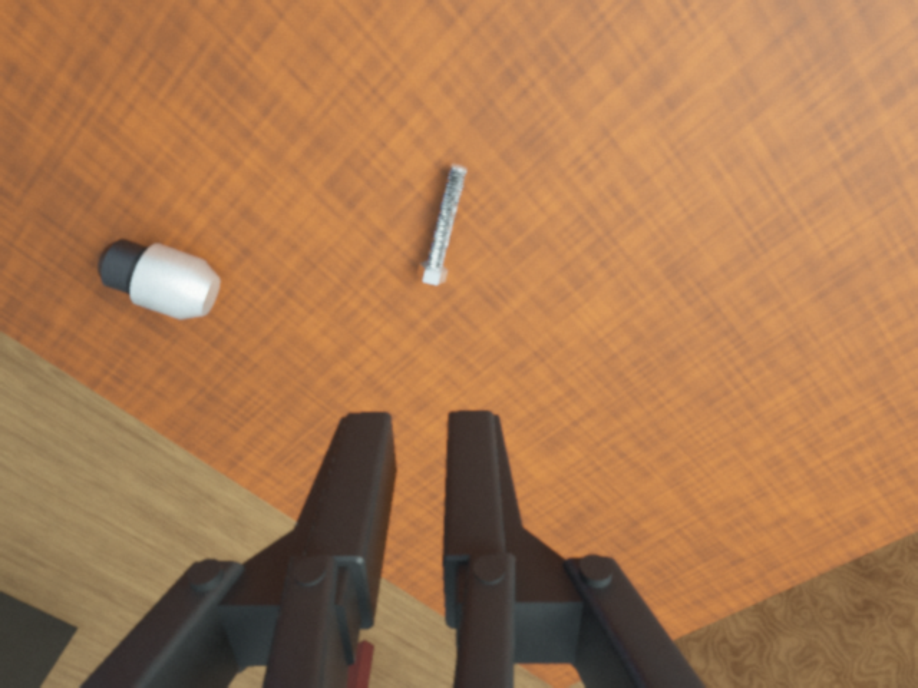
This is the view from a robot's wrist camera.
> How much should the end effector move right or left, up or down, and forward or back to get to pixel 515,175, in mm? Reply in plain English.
That's 27 mm right, 35 mm up and 101 mm forward.
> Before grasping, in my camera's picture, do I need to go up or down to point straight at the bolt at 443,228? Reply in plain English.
Up in the wrist-cam view.
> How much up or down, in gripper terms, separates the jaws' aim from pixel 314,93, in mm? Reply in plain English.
That's 61 mm up, gripper frame.
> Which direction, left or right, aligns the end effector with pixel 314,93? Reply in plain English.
Left, judging by the image.
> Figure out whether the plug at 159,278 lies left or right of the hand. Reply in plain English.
Left, that's it.
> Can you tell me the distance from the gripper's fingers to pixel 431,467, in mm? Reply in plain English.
It measures 147 mm.
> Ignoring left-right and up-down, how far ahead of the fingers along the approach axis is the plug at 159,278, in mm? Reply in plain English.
About 82 mm along the axis.
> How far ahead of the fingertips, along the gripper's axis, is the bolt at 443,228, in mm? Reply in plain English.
That'd be 95 mm.
